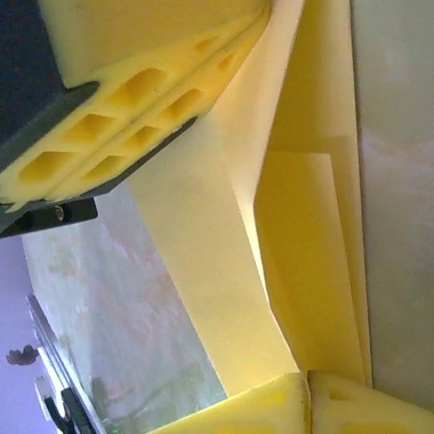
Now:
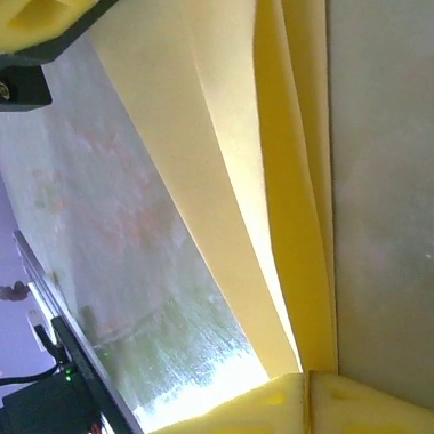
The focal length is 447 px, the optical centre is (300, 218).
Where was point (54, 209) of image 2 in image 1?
[77, 291]
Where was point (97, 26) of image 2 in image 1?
[148, 168]
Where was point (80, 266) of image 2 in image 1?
[100, 350]
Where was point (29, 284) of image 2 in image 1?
[38, 349]
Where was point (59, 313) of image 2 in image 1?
[70, 384]
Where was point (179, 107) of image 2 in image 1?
[224, 254]
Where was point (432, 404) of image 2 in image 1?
on the gripper
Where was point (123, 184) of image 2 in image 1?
[158, 296]
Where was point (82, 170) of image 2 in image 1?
[114, 269]
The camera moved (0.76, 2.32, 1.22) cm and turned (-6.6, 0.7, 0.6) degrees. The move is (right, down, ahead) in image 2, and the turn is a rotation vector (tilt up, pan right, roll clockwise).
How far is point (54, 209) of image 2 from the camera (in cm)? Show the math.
Match in image 1: (77, 291)
Lens distortion: small
With the camera's turn undone = (77, 291) rotated by (6.6, -0.7, -0.6) degrees = (73, 242)
Disparity in y = 242 - 209 = 33 px
Pixels from centre = 242 - 218 = 24 px
Depth = (focal length * move down - pixels from centre * move ahead) / disparity = (447 * 2.32 - 24 * 1.22) / 33 = (1037.04 - 29.28) / 33 = 1007.76 / 33 = 30.5 cm
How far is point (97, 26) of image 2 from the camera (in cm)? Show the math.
Match in image 1: (148, 168)
Lens distortion: small
With the camera's turn undone = (148, 168) rotated by (6.6, -0.7, -0.6) degrees = (138, 116)
Disparity in y = 116 - 26 = 90 px
Pixels from centre = 116 - 218 = -102 px
Depth = (focal length * move down - pixels from centre * move ahead) / disparity = (447 * 2.32 - (-102) * 1.22) / 90 = (1037.04 - (-124.44)) / 90 = 1161.48 / 90 = 12.9 cm
